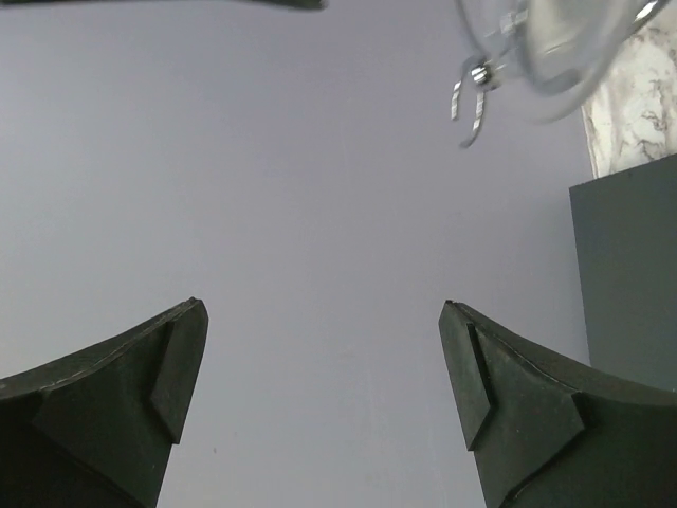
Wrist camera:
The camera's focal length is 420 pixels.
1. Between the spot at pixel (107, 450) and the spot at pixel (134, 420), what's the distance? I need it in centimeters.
Just about 1.2 cm.
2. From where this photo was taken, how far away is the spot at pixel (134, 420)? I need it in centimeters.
9.9 cm or so.
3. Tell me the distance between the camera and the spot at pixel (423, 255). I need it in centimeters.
Roughly 50.6 cm.
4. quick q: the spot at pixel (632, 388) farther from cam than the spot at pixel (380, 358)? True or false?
False.
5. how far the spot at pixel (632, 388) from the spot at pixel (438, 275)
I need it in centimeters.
Best guess: 43.7 cm.
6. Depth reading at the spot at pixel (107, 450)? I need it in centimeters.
The depth is 8.7 cm.
